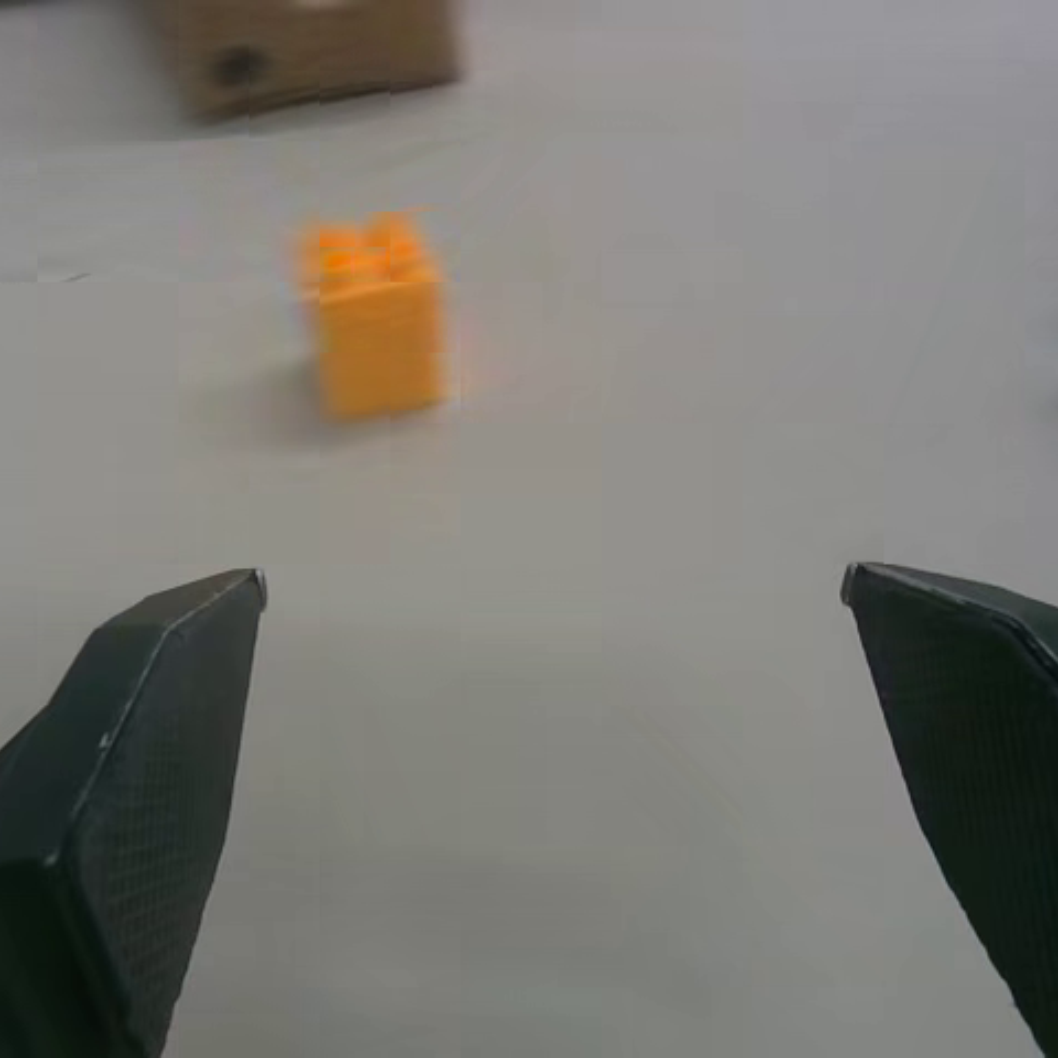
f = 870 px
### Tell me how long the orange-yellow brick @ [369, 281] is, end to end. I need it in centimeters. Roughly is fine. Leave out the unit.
5

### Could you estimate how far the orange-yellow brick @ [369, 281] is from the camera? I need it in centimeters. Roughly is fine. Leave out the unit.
21

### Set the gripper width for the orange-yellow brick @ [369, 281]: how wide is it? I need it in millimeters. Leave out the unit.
31

